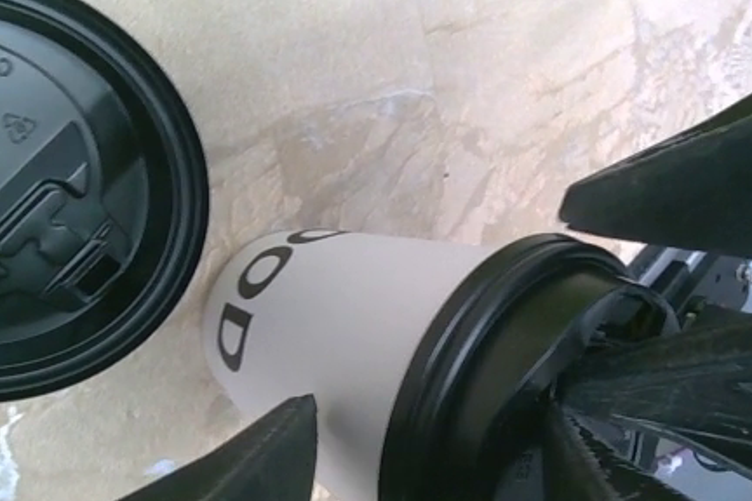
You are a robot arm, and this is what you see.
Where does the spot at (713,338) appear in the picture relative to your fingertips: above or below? above
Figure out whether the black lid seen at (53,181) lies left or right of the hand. left
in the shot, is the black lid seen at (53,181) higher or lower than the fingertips higher
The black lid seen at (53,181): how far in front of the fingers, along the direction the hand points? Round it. around 0.05 metres
